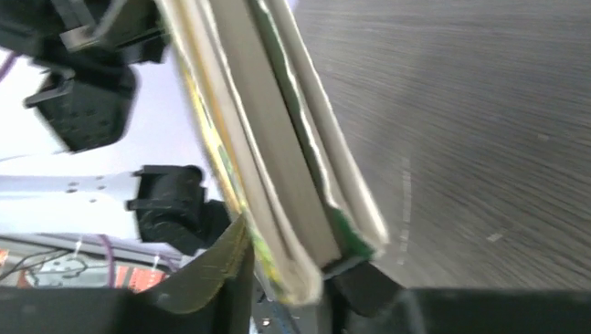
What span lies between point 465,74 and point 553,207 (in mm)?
112

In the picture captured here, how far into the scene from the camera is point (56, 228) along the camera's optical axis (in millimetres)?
411

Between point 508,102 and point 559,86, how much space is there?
28mm

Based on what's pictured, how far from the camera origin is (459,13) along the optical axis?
288mm

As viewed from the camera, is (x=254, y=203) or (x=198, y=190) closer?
(x=254, y=203)

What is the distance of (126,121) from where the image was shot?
336 mm

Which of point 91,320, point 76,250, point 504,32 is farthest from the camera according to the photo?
point 76,250

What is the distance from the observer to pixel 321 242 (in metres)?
0.098

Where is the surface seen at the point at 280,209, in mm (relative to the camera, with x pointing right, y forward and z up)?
(-4, 98, -11)

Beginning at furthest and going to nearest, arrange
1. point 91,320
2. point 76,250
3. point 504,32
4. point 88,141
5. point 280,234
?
1. point 76,250
2. point 88,141
3. point 504,32
4. point 280,234
5. point 91,320

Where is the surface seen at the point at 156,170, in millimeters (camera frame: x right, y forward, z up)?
(-157, 446, -4)

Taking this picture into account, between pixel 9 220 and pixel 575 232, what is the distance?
1.546 feet

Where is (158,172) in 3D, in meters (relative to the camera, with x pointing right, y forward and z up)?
(-0.155, 0.444, -0.006)

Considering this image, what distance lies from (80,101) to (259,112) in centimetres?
26.0

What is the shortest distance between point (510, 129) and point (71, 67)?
12.03 inches

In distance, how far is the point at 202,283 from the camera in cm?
8.2

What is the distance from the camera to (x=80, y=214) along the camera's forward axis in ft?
1.331

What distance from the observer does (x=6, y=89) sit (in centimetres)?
31.2

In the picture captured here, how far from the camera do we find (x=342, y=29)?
45.4 centimetres

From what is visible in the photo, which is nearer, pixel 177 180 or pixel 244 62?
pixel 244 62

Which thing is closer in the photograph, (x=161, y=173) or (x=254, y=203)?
(x=254, y=203)

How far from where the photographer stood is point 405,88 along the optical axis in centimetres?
31.9

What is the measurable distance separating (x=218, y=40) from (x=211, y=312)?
0.070 metres
